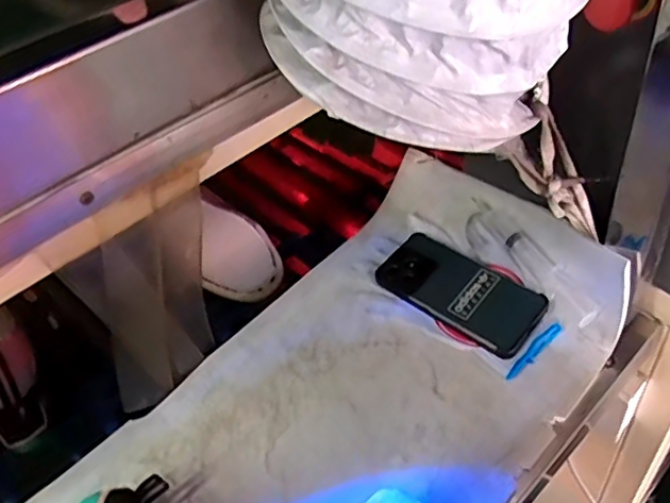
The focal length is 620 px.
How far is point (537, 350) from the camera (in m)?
0.574
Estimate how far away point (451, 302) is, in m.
0.617
